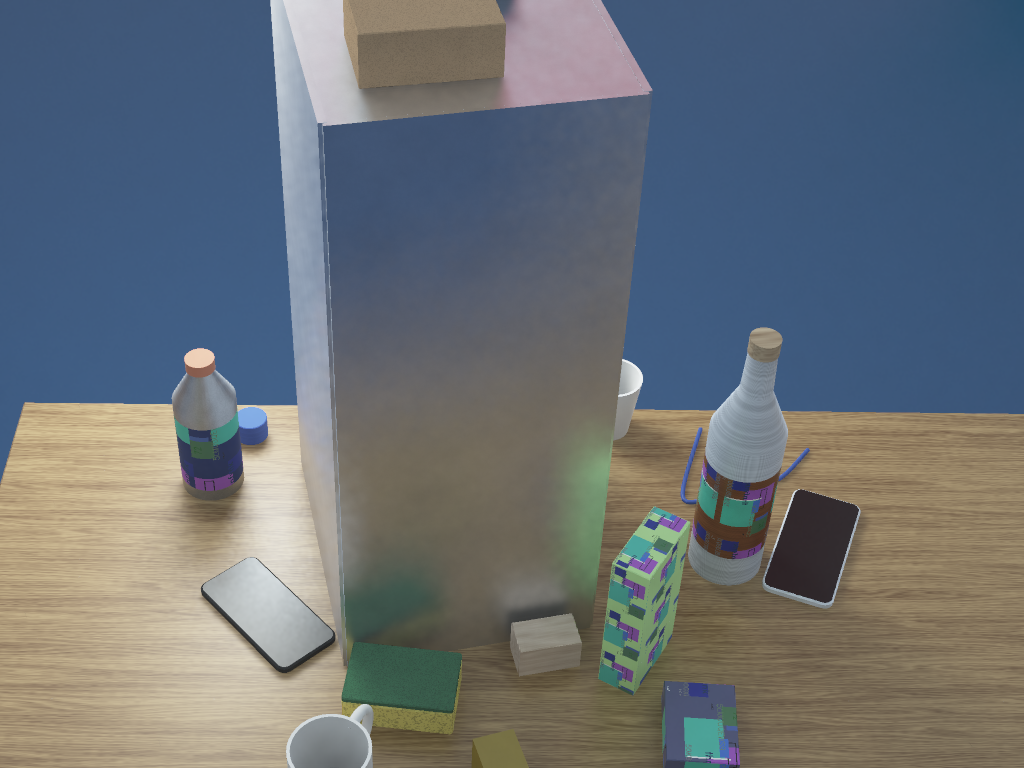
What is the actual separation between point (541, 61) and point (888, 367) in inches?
73.06

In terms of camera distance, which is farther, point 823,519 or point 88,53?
point 88,53

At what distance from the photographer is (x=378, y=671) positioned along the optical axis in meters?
1.503

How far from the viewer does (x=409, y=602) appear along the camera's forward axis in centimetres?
151.1

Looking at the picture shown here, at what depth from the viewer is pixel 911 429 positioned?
1839 millimetres

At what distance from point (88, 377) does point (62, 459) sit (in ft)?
3.671

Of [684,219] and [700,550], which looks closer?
[700,550]

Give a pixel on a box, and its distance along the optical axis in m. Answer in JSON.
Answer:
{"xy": [643, 599], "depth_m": 1.450}

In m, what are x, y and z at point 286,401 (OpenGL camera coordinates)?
(-0.394, -0.031, -2.808)

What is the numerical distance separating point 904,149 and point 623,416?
6.343 ft

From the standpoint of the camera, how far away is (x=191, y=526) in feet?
5.522

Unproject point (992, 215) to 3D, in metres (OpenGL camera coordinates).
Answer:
(0.990, 0.347, -3.313)

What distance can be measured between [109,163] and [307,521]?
1844 mm

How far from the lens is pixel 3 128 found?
3.406 metres

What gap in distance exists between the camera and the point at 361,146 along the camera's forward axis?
1.162 m

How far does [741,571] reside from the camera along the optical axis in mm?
1640

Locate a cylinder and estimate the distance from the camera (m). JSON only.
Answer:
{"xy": [252, 425], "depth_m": 1.763}

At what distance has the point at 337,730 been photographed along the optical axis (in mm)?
1426

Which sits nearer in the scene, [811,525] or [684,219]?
[811,525]
